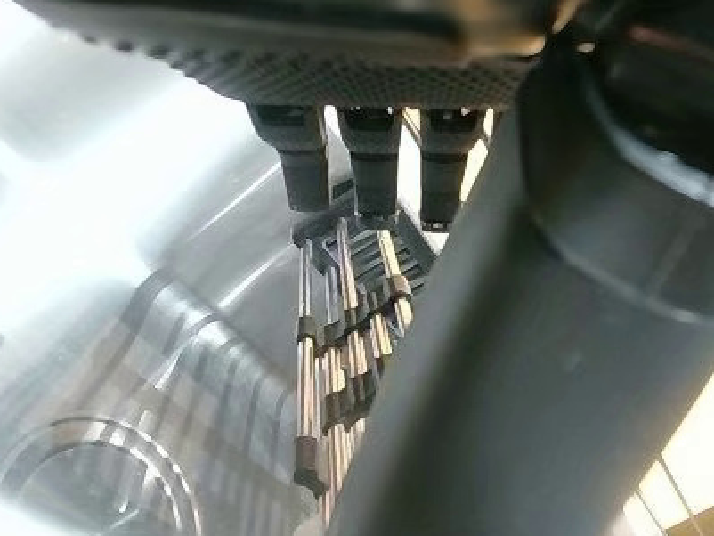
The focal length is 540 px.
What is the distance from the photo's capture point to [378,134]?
158 mm

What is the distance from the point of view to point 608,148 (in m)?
0.049

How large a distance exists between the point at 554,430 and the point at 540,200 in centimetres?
2.7

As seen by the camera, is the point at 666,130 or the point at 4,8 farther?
the point at 4,8

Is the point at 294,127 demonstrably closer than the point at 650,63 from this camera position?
No

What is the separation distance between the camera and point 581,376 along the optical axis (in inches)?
2.25

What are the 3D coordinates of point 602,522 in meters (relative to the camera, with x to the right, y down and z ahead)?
(0.033, 0.035, 0.070)

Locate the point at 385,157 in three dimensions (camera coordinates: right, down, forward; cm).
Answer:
(0.9, -3.4, 17.1)

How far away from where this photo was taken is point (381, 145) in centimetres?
16.4

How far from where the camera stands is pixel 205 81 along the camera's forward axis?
0.271ft

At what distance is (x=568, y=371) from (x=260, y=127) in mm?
82

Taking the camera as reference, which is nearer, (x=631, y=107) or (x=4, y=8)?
(x=631, y=107)

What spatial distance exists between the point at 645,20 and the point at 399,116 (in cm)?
11.2

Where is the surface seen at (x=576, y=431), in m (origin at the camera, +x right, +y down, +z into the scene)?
(0.025, 0.019, 0.061)

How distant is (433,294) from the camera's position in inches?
2.80

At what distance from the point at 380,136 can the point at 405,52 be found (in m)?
0.100

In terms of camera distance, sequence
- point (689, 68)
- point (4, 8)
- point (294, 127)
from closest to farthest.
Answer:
point (689, 68), point (294, 127), point (4, 8)

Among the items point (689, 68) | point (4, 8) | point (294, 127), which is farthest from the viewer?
point (4, 8)

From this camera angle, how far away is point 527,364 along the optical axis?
0.059 m

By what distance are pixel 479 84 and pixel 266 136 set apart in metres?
0.057

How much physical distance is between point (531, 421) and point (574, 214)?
0.025m

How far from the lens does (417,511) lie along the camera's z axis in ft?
0.239

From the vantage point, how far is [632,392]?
57 mm
